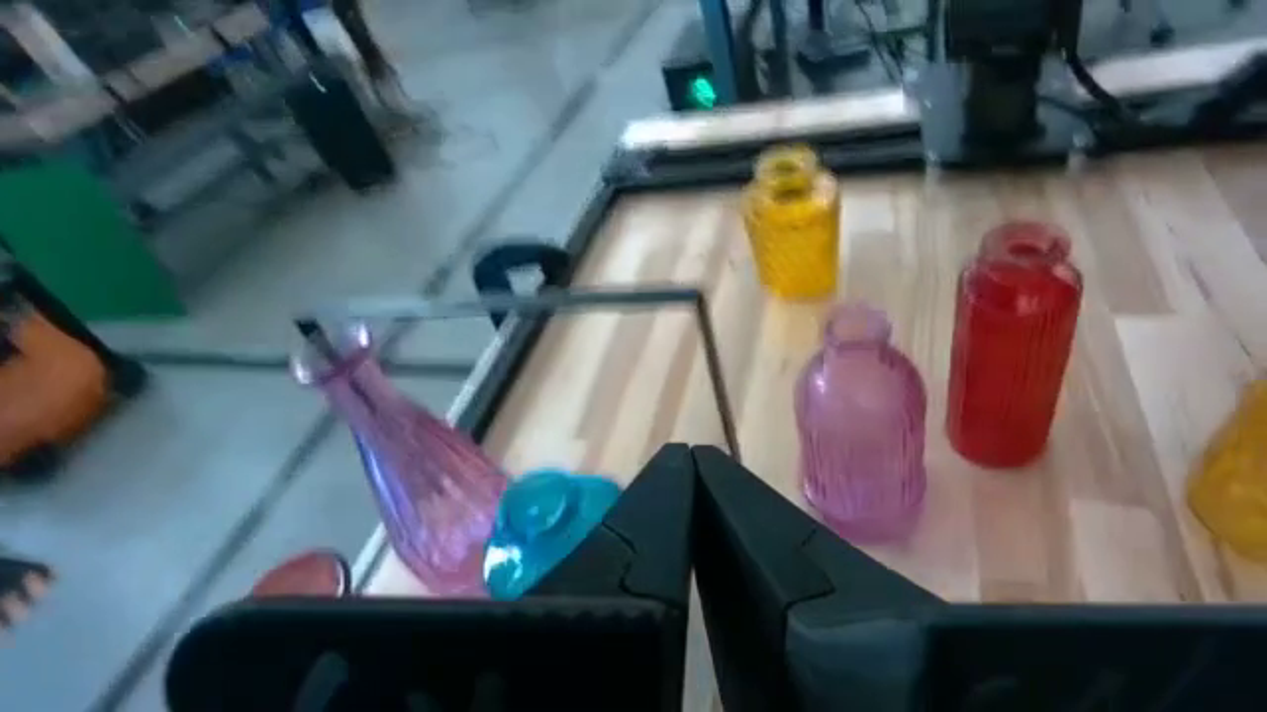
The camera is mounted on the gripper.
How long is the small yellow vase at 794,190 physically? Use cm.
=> 11
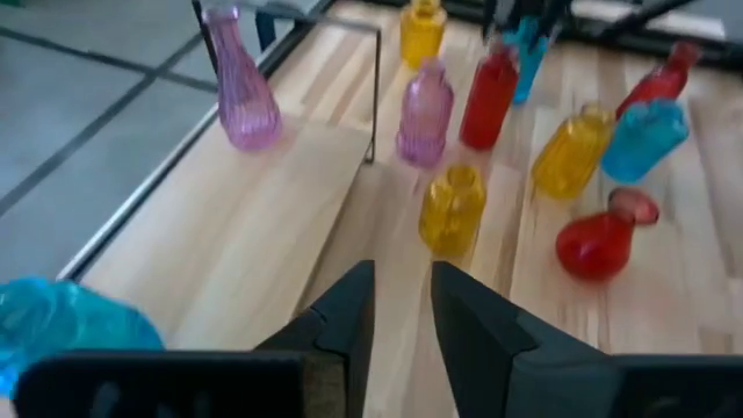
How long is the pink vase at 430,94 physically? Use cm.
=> 13
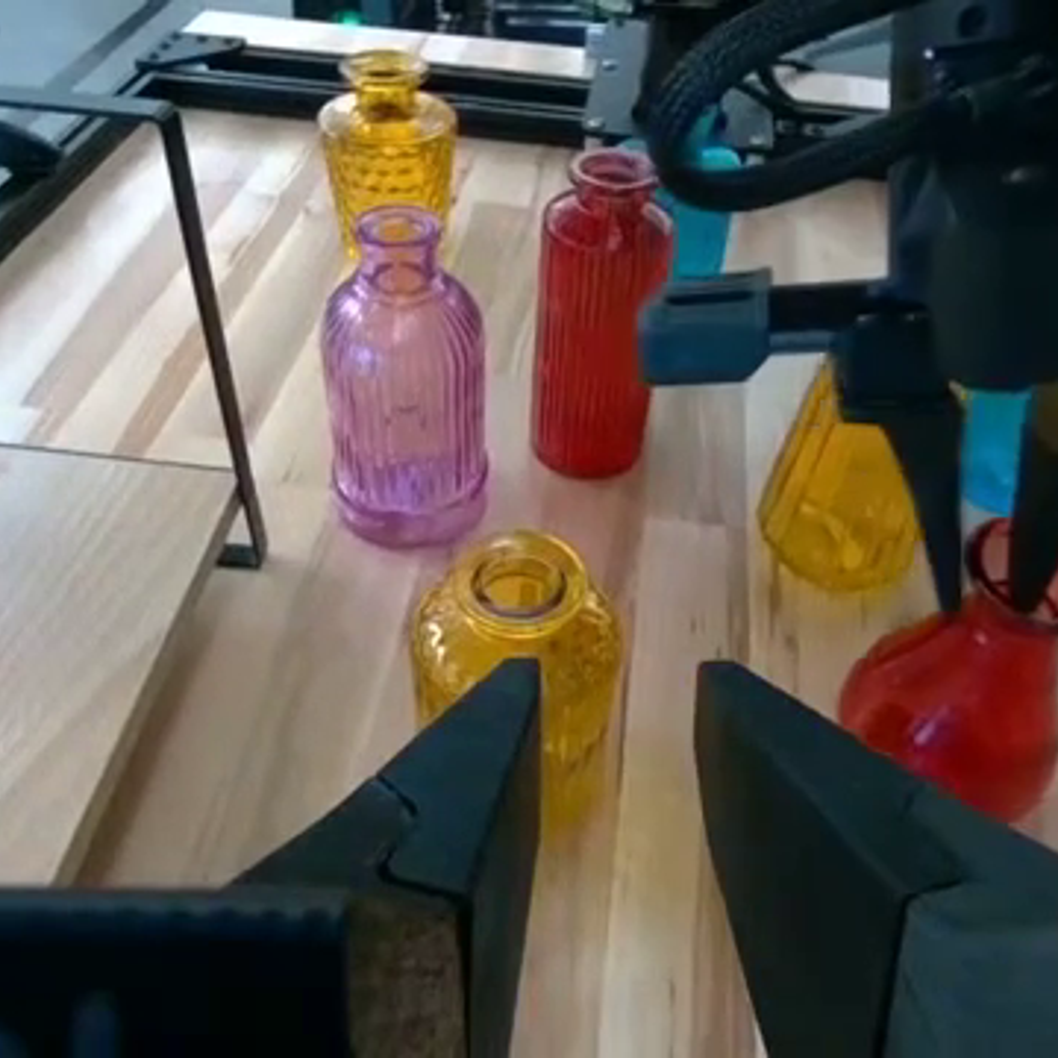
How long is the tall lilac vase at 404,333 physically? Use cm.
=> 13
